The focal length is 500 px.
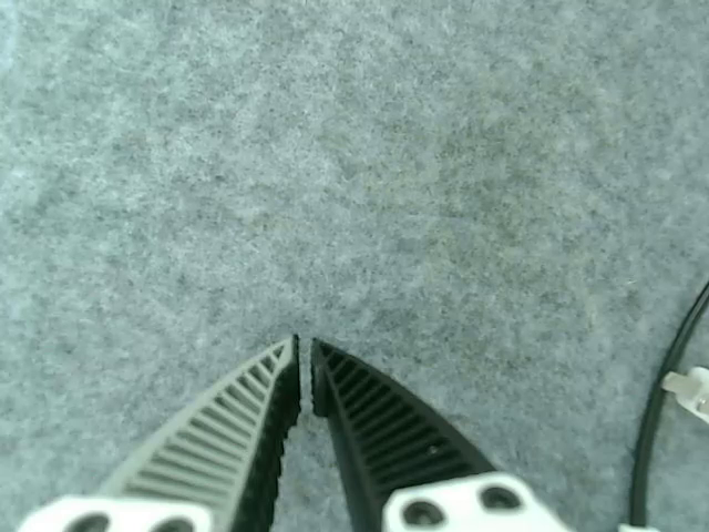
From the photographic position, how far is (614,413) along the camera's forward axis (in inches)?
6.54

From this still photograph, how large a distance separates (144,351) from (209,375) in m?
0.019

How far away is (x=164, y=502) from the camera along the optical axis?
7.5 cm

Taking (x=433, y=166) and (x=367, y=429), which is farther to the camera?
(x=433, y=166)

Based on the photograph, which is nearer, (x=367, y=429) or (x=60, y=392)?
(x=367, y=429)

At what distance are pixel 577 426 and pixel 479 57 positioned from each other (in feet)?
0.418

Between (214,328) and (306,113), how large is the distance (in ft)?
0.235

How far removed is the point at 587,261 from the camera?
0.171 metres

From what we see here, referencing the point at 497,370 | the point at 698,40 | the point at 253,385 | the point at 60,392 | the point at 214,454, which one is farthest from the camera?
the point at 698,40

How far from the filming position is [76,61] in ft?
0.476

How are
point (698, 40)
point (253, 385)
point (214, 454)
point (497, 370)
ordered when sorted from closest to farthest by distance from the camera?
1. point (214, 454)
2. point (253, 385)
3. point (497, 370)
4. point (698, 40)

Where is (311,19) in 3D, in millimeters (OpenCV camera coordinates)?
(-13, -80, 161)

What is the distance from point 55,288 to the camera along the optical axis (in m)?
0.136

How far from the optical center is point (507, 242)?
0.545 feet

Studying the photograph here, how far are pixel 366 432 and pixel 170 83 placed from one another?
117mm

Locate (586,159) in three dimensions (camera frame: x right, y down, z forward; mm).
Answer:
(82, -38, 176)

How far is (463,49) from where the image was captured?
171 mm

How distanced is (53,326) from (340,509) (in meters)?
0.094

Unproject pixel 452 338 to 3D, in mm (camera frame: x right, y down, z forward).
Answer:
(32, 23, 158)

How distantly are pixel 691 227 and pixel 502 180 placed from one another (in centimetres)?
7.5

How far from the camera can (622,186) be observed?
17.8 centimetres

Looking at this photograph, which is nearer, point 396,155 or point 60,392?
point 60,392

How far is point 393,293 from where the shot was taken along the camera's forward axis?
156 mm
